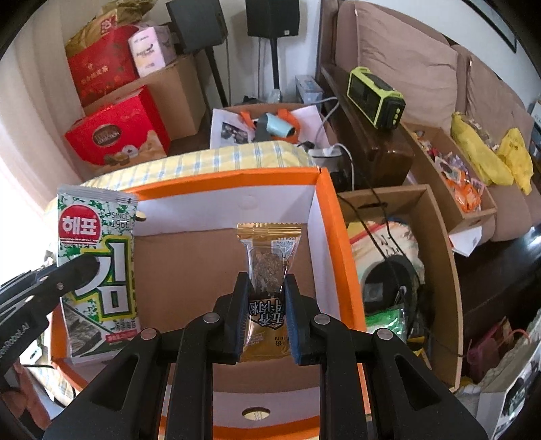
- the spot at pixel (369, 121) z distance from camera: 36 centimeters
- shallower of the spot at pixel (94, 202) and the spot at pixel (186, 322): The spot at pixel (94, 202)
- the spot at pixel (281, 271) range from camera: 12 centimeters
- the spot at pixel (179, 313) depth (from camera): 17 centimeters
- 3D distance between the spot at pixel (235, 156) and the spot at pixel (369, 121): 30 centimeters
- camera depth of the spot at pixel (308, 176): 16 centimeters
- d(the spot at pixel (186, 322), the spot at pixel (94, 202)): 13 centimeters
